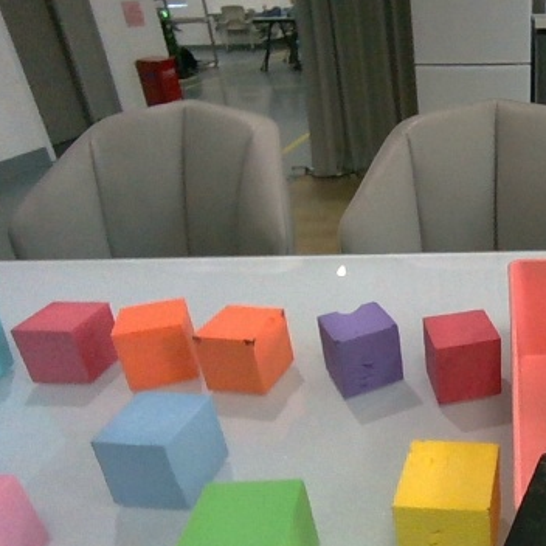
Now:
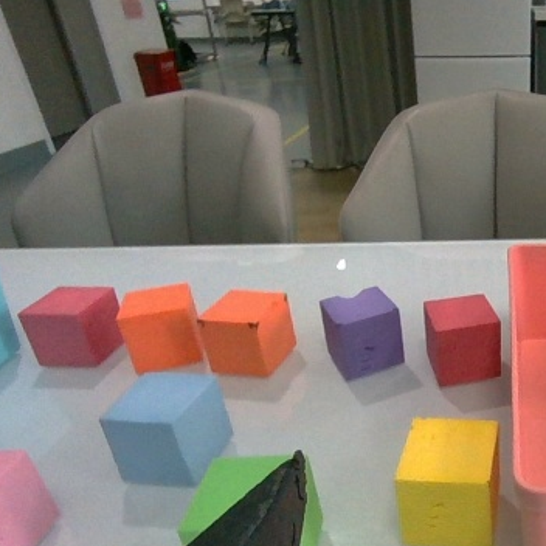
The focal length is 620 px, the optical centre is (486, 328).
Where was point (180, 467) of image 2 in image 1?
[174, 490]
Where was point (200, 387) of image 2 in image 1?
[195, 406]
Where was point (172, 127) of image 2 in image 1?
[171, 138]
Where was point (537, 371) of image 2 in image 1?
[538, 388]
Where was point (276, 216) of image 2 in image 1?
[275, 227]
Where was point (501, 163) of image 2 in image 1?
[502, 174]
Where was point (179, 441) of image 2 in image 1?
[172, 463]
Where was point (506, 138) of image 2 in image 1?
[506, 149]
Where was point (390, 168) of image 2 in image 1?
[389, 179]
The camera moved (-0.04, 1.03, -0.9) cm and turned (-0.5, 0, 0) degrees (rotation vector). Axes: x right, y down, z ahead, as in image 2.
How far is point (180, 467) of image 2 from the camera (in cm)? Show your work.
In image 1: (174, 490)
Lens distortion: small
With the camera's turn undone = (174, 490) rotated by (0.5, 0, 0) degrees = (175, 484)
Shift in y = 484 - 467 = 17 px
Pixels from centre = 484 - 328 = 156 px
Depth = (focal length * move down - pixels from centre * move ahead) / shift = (620 * 1.03 - 156 * (-0.9)) / 17 = (638.6 - (-140.4)) / 17 = 779 / 17 = 45.8 cm
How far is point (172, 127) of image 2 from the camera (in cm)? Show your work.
In image 1: (171, 138)
Lens distortion: small
With the camera's turn undone = (171, 138) rotated by (0.5, 0, 0) degrees = (170, 132)
Shift in y = 132 - 127 = 5 px, too small to triangulate
Depth ~ 103.9 cm
